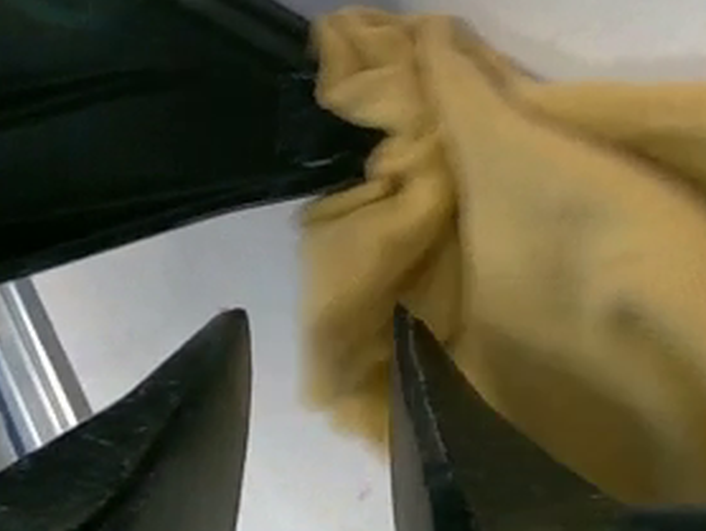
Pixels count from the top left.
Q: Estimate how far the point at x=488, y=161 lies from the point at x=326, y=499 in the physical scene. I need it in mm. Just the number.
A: 110
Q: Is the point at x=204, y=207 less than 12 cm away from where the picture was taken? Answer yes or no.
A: No
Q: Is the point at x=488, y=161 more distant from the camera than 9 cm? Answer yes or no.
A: Yes
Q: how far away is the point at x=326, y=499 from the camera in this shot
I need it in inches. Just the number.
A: 8.7
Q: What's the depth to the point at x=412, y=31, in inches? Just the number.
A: 5.9
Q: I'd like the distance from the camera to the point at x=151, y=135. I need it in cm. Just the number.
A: 15.1
